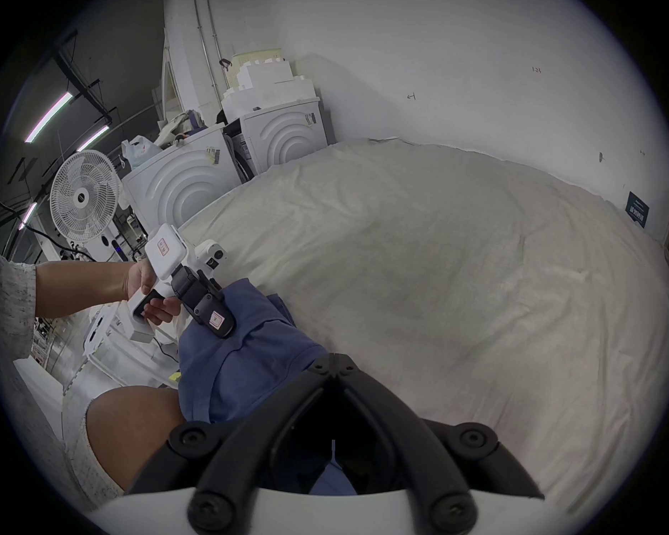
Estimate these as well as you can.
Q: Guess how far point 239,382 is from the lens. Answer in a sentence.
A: That's 17.0 cm.
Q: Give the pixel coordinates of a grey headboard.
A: The camera can't see the grey headboard from here.
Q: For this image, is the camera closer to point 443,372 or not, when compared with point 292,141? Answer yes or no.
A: Yes
